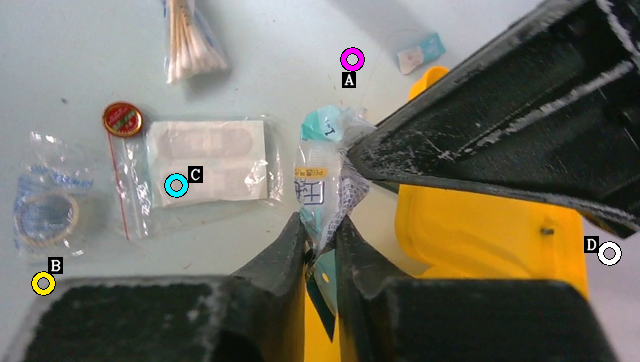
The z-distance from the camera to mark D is 44 cm.
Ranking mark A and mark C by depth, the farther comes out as mark A.
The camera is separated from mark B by 22 cm.
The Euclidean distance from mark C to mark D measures 55 cm.
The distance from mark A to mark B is 31 cm.
